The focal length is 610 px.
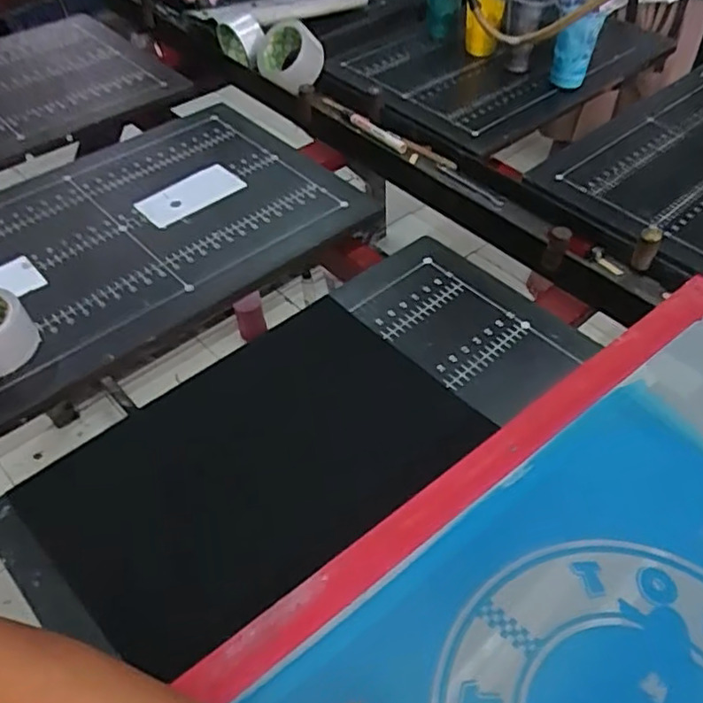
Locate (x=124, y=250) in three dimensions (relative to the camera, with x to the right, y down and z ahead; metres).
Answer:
(-0.302, -0.132, 0.868)

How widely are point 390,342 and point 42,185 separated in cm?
60.5

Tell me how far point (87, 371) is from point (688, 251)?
76.3 cm

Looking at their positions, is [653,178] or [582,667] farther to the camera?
[653,178]

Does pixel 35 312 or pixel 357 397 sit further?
pixel 35 312

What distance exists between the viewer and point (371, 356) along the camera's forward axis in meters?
0.698

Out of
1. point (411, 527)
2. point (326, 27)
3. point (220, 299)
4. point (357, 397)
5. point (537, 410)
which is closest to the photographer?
point (411, 527)

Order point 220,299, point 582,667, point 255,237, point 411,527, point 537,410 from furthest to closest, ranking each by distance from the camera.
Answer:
point 255,237, point 220,299, point 537,410, point 411,527, point 582,667

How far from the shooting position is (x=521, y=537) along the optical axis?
1.570 ft

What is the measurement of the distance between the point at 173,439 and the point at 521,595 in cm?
39.6

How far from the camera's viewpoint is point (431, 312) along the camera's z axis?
741 millimetres

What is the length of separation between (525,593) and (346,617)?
0.457 ft

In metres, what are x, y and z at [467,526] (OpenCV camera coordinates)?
(0.096, 0.146, 0.491)

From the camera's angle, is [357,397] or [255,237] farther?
[255,237]

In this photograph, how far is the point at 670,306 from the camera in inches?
24.12

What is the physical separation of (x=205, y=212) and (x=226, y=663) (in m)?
0.644

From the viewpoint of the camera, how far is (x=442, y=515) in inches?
19.66

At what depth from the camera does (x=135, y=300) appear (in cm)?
78.8

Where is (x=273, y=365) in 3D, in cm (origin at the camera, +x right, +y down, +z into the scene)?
(-8.6, 1.8, 70.2)

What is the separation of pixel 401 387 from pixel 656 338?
0.885ft

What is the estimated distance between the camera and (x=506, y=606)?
0.447 metres

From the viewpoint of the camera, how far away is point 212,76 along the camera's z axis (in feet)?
4.468

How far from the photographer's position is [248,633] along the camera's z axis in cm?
45.9
